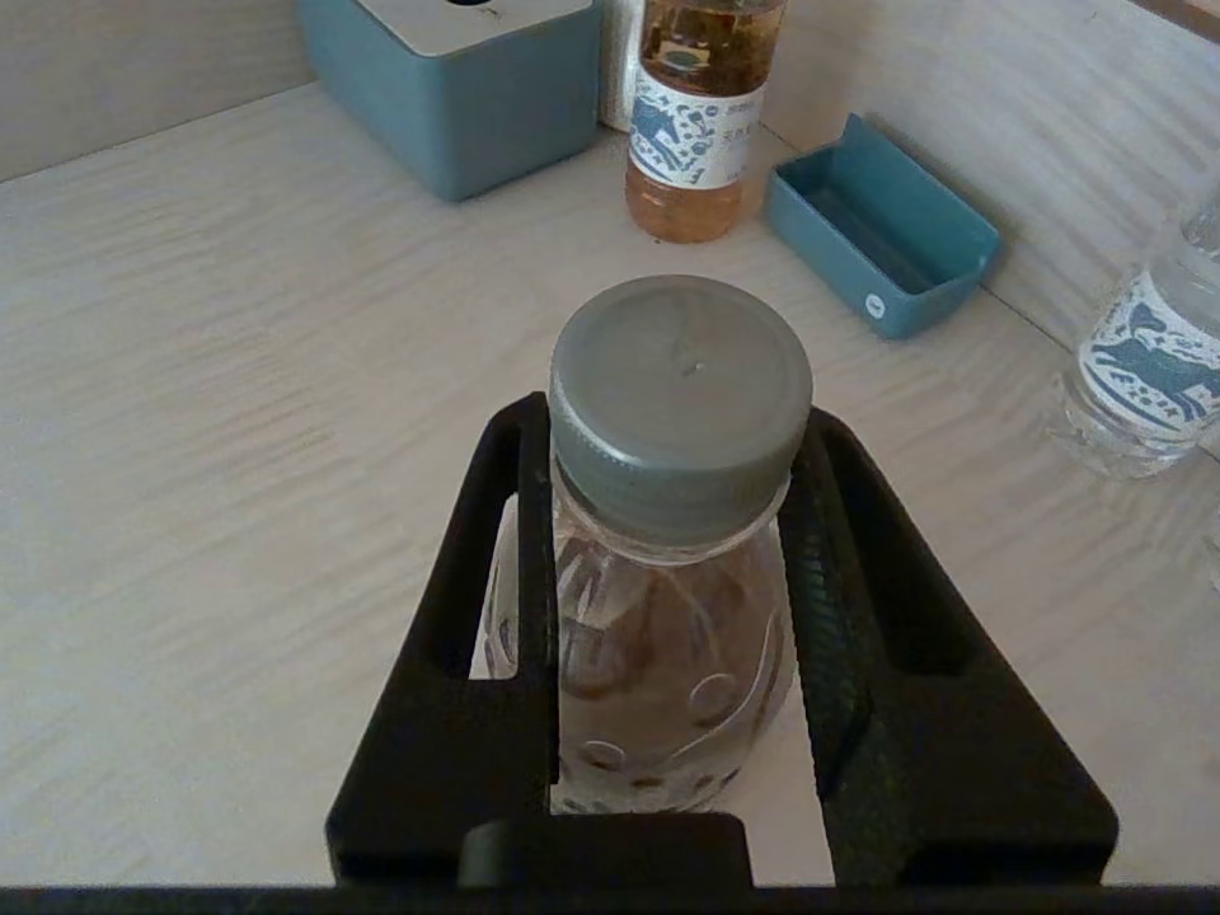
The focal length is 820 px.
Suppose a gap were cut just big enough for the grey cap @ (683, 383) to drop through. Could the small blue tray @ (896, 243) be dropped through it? no
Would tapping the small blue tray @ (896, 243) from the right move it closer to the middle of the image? yes
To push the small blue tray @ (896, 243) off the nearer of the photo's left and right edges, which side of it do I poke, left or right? left
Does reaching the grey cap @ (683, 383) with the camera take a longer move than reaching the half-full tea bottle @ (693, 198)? no
